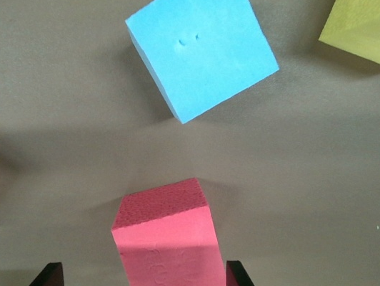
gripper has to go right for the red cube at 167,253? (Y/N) Y
